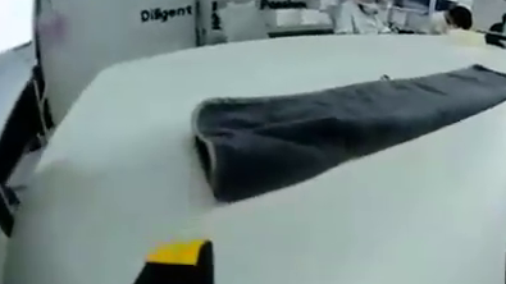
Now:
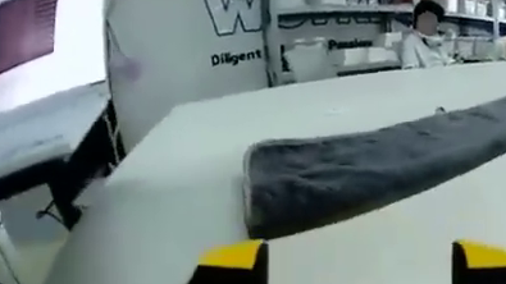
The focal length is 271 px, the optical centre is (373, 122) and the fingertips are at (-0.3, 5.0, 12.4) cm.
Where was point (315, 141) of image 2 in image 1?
[262, 100]
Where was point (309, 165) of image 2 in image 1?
[260, 123]
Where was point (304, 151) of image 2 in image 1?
[252, 110]
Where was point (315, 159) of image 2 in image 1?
[265, 118]
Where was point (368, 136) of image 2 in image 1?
[314, 97]
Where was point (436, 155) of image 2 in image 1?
[384, 120]
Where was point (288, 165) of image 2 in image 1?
[239, 123]
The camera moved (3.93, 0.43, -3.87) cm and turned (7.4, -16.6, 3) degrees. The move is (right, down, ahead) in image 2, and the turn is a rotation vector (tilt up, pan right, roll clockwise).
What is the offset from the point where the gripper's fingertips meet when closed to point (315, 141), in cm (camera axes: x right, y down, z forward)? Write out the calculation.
Match in image 1: (262, 100)
Lens distortion: too large to triangulate
Depth ≈ 35.4 cm
Right of the camera = (x − centre x) × depth / focal length = (315 − 373) × 35.4 / 271 = -7.6 cm
Down from the camera = (y − centre y) × depth / focal length = (141 − 122) × 35.4 / 271 = 2.5 cm
From the fingertips = (right, down, depth) − fingertips = (-7.6, 2.5, 35.4) − (-0.3, 5.0, 12.4) = (-7.3, -2.5, 23.0) cm
If I closed now, would that point be between the fingertips? no
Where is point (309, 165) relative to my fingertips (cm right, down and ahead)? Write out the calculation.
Match in image 1: (260, 123)
Lens distortion: too large to triangulate
Depth ≈ 29.4 cm
Right of the camera ≈ -7.1 cm
Down from the camera ≈ 4.8 cm
From the fingertips = (right, down, depth) − fingertips = (-7.1, 4.8, 29.4) − (-0.3, 5.0, 12.4) = (-6.8, -0.2, 17.0) cm
If I closed now, would that point be between the fingertips? no
